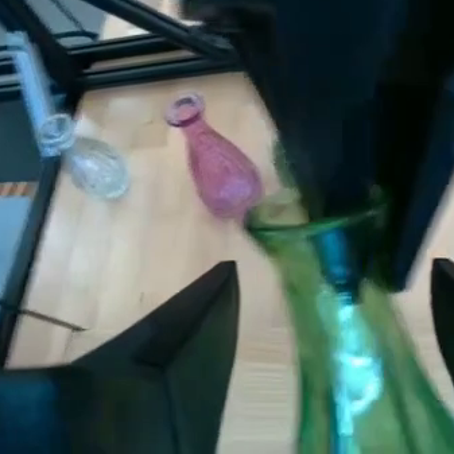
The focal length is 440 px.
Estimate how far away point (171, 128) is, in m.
0.548
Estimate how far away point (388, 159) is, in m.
0.101
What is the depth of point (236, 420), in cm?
34.1
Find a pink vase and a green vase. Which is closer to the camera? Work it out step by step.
Pink vase: pixel (225, 175), depth ≈ 43.1 cm
Green vase: pixel (372, 408), depth ≈ 10.1 cm
Comparison: 10.1 < 43.1
Answer: green vase
